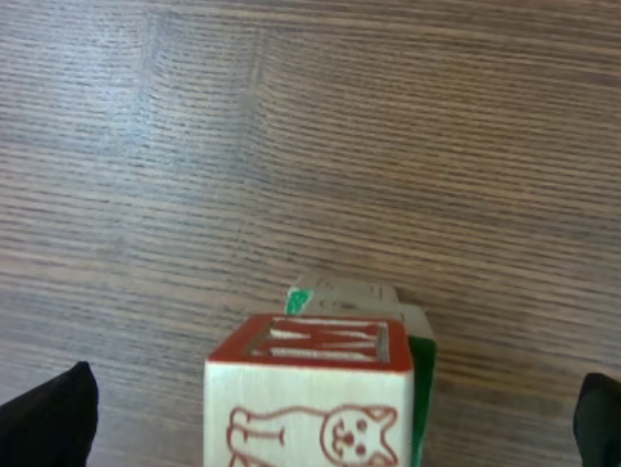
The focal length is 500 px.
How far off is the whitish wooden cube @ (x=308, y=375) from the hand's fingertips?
About 2.3 cm
